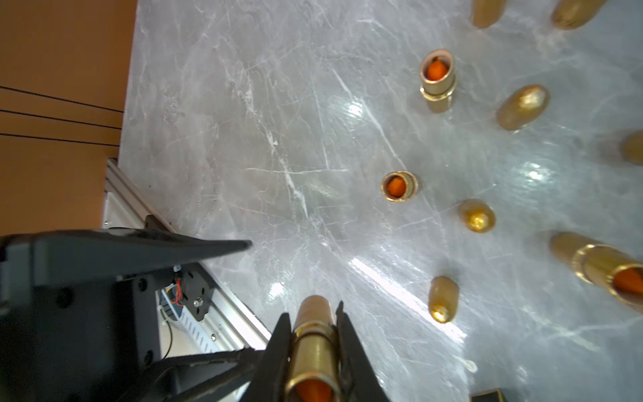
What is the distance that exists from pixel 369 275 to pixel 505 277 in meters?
0.097

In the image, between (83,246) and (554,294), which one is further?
(554,294)

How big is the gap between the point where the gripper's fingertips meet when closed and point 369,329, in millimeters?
138

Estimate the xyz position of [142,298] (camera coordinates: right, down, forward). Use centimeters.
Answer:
(-10.4, 5.8, 13.6)

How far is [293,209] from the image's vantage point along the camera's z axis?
24.4 centimetres

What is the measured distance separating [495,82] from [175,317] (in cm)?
49.8

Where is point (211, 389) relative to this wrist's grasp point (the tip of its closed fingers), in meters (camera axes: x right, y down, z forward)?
(-0.049, 0.033, 0.009)

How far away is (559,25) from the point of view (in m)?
0.133

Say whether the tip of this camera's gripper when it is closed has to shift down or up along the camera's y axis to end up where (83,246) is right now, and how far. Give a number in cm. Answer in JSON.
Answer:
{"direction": "up", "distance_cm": 3.2}

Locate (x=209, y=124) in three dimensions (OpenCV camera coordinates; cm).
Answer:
(-14.6, -9.3, 31.2)

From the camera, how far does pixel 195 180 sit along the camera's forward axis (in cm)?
33.6

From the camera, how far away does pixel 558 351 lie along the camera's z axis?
0.469 feet

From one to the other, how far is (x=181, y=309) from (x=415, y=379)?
0.353 m

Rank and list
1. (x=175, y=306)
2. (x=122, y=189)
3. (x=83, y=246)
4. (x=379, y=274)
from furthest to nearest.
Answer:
(x=122, y=189) > (x=175, y=306) > (x=379, y=274) > (x=83, y=246)

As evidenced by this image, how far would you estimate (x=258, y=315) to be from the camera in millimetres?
282

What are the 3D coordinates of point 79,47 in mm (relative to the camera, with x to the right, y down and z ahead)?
(-416, -246, 397)

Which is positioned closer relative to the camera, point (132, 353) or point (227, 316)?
point (132, 353)

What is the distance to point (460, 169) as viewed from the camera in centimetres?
16.4

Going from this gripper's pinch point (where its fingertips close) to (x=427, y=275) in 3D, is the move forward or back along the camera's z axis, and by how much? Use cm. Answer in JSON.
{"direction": "forward", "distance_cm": 8.4}

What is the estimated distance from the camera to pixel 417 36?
174mm

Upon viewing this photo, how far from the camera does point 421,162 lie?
0.584ft

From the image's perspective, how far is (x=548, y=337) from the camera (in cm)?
14.5

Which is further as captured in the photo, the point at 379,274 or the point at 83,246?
the point at 379,274

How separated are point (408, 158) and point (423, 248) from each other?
2.70 inches

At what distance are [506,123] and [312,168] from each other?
6.02 inches

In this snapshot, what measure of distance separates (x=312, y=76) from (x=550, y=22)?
17.0cm

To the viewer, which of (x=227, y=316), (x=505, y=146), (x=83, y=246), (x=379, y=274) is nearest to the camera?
(x=83, y=246)
